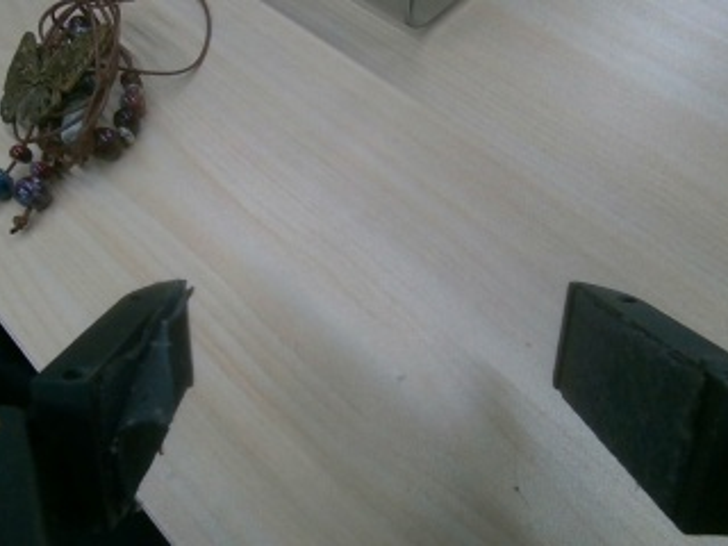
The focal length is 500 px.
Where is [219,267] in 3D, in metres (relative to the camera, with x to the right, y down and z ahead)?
(-0.041, -0.002, 0.138)

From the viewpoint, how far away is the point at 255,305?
5.26 inches

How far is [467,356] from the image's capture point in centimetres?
12.9

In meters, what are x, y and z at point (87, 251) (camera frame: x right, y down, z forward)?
(-0.082, -0.006, 0.140)

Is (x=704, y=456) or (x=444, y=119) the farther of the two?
(x=444, y=119)

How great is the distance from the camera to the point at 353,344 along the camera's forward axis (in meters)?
0.130

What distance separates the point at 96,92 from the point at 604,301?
146mm

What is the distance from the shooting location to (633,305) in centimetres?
8.4

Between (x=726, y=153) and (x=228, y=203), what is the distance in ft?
0.489

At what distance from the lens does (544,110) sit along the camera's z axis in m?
0.161

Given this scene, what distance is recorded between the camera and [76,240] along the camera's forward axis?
0.464ft

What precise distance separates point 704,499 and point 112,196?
6.11 inches

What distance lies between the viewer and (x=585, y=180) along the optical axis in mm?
150

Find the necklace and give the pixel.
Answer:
(67,87)

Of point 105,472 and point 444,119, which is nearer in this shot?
point 105,472

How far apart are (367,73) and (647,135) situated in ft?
0.293

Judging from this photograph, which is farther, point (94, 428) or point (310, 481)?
point (310, 481)

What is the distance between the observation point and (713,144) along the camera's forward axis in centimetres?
15.5
